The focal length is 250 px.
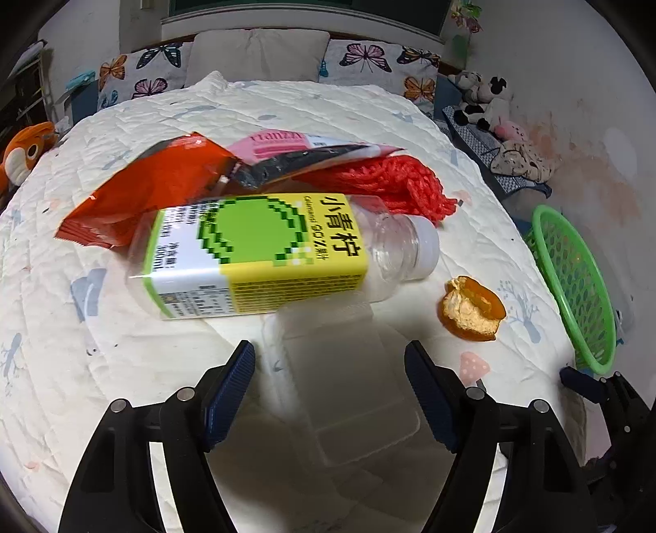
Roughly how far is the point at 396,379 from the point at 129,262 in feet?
0.470

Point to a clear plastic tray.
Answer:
[349, 386]

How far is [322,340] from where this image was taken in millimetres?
129

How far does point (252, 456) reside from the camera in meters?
0.092

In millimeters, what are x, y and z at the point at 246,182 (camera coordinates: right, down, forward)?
(-40, -48, 114)

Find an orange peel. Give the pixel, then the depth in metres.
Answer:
(471, 308), 0.135 metres

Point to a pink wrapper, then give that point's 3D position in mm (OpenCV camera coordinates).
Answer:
[279,148], at (-24, -66, 114)

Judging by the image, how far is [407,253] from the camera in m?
0.129

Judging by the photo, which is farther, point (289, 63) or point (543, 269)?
point (289, 63)

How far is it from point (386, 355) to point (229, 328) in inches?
3.36

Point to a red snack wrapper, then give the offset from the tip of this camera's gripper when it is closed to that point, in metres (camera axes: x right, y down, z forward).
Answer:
(151,189), offset (-0.083, -0.077, -0.037)

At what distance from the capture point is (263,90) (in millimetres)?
335

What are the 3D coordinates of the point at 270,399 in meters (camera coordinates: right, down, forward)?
(-0.027, 0.058, 0.109)

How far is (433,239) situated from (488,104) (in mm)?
1287

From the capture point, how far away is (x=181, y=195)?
101mm

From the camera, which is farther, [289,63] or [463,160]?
[289,63]

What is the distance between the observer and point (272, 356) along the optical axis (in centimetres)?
12.1

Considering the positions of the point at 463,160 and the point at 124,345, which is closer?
the point at 124,345

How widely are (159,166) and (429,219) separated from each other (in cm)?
15.7

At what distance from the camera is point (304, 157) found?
0.395 feet

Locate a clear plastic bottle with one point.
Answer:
[262,258]

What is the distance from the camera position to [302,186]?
13.5cm
